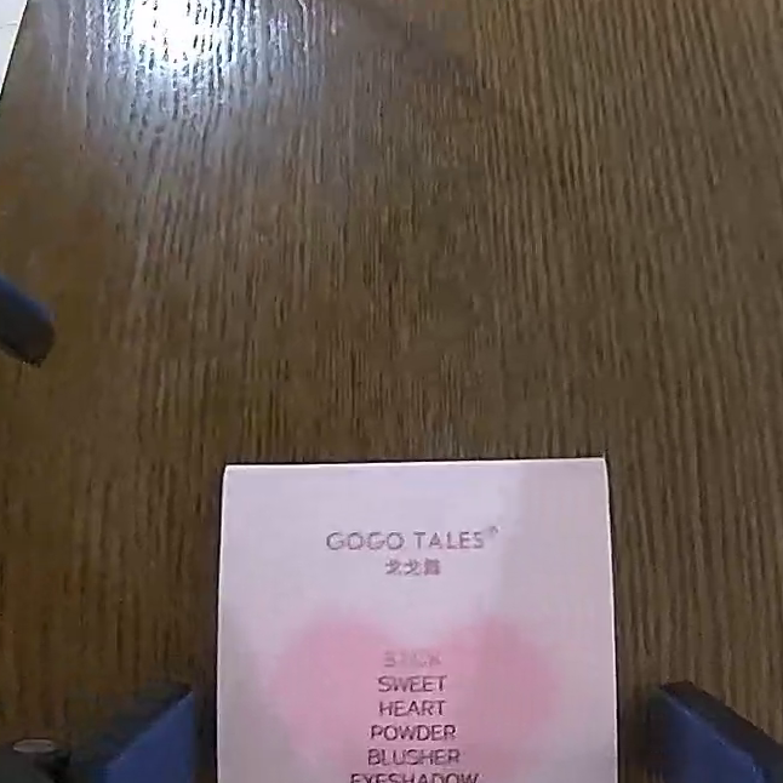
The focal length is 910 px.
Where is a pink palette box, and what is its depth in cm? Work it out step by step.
Pixel: (419, 687)
Edges: (216, 719), (618, 710)
Size in the image = sqrt((618 - 216)**2 + (719 - 710)**2) = 402 px
Actual size ~ 6.1 cm
Depth = focal length * actual size / size in the image = 910 * 6.1 / 402 = 13.8 cm
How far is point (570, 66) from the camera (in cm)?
18.7
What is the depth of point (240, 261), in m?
0.177
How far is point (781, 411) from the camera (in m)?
0.167
